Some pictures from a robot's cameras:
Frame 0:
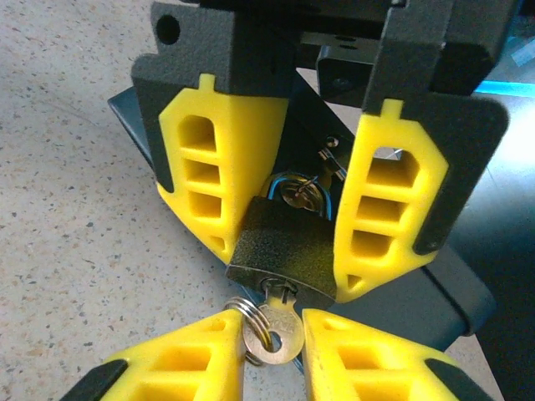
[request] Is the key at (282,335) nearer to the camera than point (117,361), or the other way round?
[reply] point (117,361)
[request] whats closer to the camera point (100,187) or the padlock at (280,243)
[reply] padlock at (280,243)
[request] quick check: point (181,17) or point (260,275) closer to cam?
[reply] point (181,17)
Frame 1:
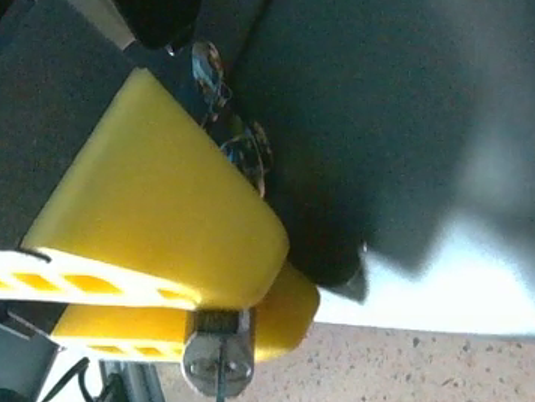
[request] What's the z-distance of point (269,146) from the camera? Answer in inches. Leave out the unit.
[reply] 4.4
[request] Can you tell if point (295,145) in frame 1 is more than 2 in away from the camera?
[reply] Yes
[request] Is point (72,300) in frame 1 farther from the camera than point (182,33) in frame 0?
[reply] Yes
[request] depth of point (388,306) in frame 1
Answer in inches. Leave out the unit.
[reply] 4.0
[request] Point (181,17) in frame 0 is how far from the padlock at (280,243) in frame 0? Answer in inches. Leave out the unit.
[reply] 2.3
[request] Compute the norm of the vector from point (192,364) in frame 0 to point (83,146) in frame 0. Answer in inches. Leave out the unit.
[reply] 8.3
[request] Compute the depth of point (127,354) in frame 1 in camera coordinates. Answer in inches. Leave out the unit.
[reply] 5.5
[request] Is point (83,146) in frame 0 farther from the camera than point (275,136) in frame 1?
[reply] Yes
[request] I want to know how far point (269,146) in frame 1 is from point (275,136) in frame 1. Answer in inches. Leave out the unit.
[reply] 0.2
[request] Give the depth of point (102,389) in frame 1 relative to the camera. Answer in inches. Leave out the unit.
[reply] 22.1
